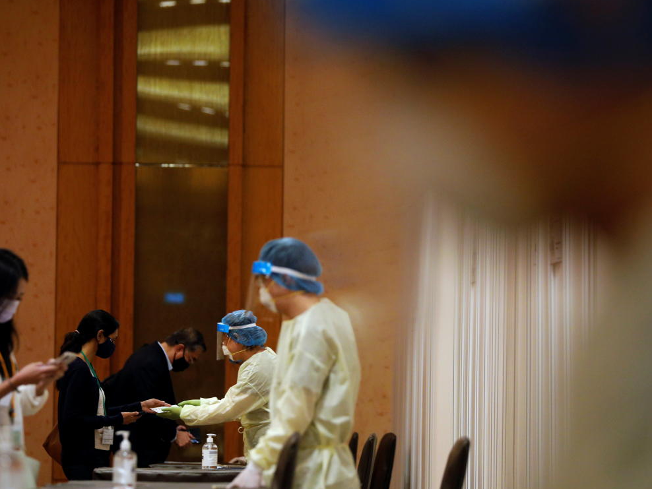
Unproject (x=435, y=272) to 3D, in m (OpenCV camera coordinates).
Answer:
(0.43, 0.11, 7.18)

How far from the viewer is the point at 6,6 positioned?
12.1m

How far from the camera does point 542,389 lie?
311 centimetres

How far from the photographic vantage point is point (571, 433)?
213 cm

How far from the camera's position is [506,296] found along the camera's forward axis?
4.66m

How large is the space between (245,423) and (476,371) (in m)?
2.74

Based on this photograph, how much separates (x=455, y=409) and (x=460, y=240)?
1.43 meters

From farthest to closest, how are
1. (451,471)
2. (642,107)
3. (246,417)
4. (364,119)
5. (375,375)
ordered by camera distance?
(375,375) > (246,417) > (451,471) > (364,119) > (642,107)

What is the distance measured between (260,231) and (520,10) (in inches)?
392

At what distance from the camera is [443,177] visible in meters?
2.88

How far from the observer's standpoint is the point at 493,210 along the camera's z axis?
8.08ft

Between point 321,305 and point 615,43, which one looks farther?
point 321,305

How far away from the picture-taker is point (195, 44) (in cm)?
1214

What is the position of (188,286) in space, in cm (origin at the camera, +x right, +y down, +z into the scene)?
(-90, 28, 1199)

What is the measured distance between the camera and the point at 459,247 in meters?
5.27

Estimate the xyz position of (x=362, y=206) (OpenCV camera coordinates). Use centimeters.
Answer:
(20, -21, 1012)

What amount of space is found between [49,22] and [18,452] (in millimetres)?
8117

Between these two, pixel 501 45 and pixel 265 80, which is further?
pixel 265 80

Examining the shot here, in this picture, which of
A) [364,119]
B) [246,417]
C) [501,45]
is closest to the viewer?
[501,45]

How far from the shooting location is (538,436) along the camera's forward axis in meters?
3.30

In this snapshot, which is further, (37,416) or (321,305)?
(37,416)

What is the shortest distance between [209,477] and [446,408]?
2.86 feet

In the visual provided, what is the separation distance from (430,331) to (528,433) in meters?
3.78
